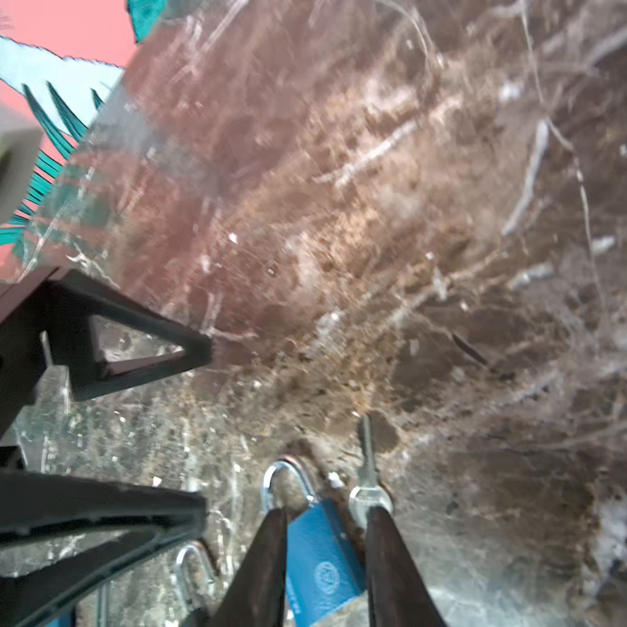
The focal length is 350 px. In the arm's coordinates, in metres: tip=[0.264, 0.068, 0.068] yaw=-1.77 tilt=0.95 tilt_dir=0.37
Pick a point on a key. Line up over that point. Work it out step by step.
Key: at (367, 495)
Going straight down, the gripper lands at: (407, 497)
Error right in the image ≈ -0.018 m
Error up in the image ≈ -0.001 m
Image right, in the arm's axes = (cos(yaw), sin(yaw)) = (cos(-1.77), sin(-1.77)) = (-0.198, -0.980)
Image up, in the arm's axes = (-sin(yaw), cos(yaw)) = (0.980, -0.198)
Move = error right × image right + error up × image up = -0.018 × (-0.198, -0.980) + (-0.001) × (0.980, -0.198) = (0.003, 0.018) m
Goal = tip + move = (0.264, 0.068) + (0.003, 0.018) = (0.267, 0.086) m
Distance to move = √(0.003² + 0.018²) = 0.018 m
Already lined up (within 0.02 m)? 0.018 < 0.02, so yes
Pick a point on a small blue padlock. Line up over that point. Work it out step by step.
Small blue padlock: at (325, 573)
Going straight down, the gripper lands at: (407, 497)
Error right in the image ≈ -0.030 m
Error up in the image ≈ -0.027 m
Image right, in the arm's axes = (cos(yaw), sin(yaw)) = (cos(-1.77), sin(-1.77)) = (-0.198, -0.980)
Image up, in the arm's axes = (-sin(yaw), cos(yaw)) = (0.980, -0.198)
Move = error right × image right + error up × image up = -0.030 × (-0.198, -0.980) + (-0.027) × (0.980, -0.198) = (-0.021, 0.035) m
Goal = tip + move = (0.264, 0.068) + (-0.021, 0.035) = (0.243, 0.103) m
Distance to move = √((-0.021)² + 0.035²) = 0.041 m
Already lined up (within 0.02 m)? 0.041 ≥ 0.02, so no
